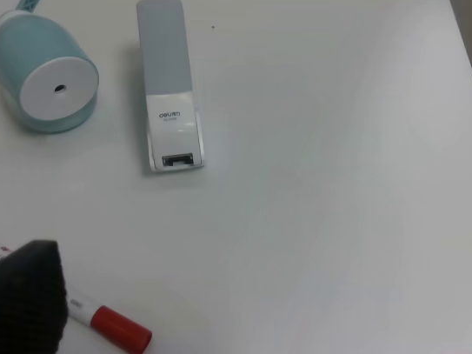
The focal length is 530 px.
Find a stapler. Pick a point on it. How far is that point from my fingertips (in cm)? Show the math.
Where the fingertips would meet: at (286, 277), depth ≈ 12.0 cm
Stapler: at (168, 81), depth ≈ 40.1 cm
Ahead = object depth − fingertip depth = 40.1 − 12.0 = 28.1 cm
Right of the fingertips ≈ -8.4 cm
Down from the fingertips ≈ -7.8 cm
Straight-line distance = √(ahead² + right² + down²) = √(28.1² + (-8.4)² + (-7.8)²) = 30.3 cm
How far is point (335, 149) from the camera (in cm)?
45.6
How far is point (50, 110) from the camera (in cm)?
40.4
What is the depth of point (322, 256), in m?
0.397
